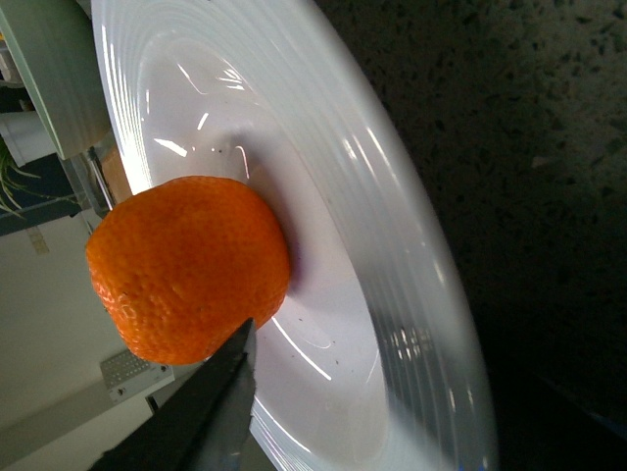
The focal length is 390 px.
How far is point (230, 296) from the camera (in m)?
0.128
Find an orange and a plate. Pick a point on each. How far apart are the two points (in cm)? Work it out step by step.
Orange: pixel (188, 259), depth ≈ 12.2 cm
Plate: pixel (402, 406), depth ≈ 8.1 cm
Offset across the image ≈ 6.4 cm
Depth offset = 12.2 − 8.1 = 4.1 cm
Distance = √(offset across the image² + depth offset²) = √(6.4² + 4.1²) = 7.6 cm
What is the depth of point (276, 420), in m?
0.177
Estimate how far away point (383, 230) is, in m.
0.062
